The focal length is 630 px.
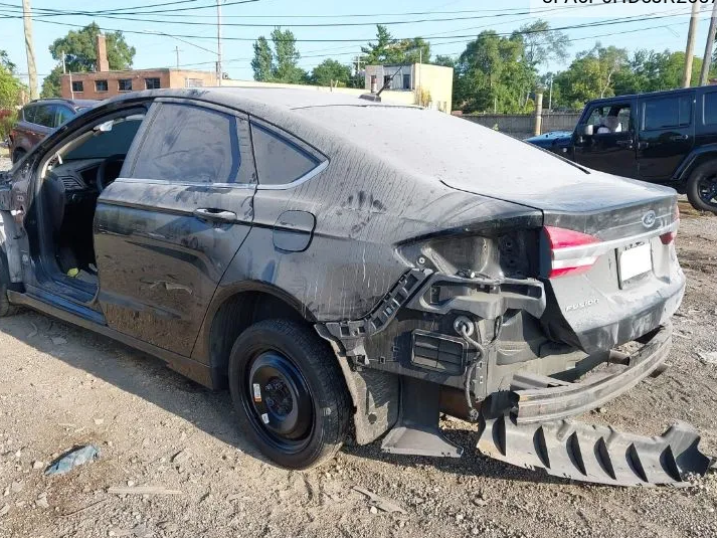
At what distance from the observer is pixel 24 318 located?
5033 millimetres

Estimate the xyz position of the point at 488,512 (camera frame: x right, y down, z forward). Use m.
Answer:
(0.55, 1.04, 2.67)

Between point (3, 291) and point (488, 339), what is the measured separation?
3977 millimetres

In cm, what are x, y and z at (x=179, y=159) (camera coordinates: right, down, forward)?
(-96, -59, 338)

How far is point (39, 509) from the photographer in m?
2.65

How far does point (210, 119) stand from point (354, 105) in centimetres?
80

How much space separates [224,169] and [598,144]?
969 centimetres

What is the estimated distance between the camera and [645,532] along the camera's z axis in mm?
2541

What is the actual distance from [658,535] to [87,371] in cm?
337

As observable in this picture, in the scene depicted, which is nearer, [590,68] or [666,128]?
[666,128]

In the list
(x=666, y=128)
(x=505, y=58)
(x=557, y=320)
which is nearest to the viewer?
(x=557, y=320)

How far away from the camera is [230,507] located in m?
2.70

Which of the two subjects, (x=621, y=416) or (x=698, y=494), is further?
(x=621, y=416)

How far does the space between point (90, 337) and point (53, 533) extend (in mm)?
2357

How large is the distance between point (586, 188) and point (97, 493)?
2.59m

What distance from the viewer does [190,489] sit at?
2821 millimetres

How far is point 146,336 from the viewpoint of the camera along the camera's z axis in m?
3.54

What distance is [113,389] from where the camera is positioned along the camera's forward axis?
12.5ft

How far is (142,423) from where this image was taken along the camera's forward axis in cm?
341

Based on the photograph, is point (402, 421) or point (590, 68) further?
point (590, 68)

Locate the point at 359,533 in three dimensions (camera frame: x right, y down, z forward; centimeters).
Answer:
(0, 108, 254)

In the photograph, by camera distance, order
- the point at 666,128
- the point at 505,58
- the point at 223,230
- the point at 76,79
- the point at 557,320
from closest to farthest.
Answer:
the point at 557,320 < the point at 223,230 < the point at 666,128 < the point at 76,79 < the point at 505,58

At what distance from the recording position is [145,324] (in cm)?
352
